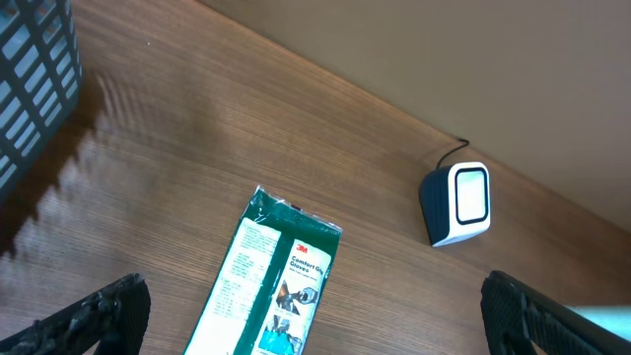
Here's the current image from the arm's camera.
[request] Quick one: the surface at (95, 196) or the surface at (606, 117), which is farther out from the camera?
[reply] The surface at (606, 117)
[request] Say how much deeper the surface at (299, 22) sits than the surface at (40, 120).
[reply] 0.187 meters
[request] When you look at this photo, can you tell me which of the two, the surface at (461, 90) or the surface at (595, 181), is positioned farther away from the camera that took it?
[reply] The surface at (595, 181)
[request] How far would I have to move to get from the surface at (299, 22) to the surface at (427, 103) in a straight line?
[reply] 0.258 meters
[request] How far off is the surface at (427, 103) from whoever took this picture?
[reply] 0.565 meters
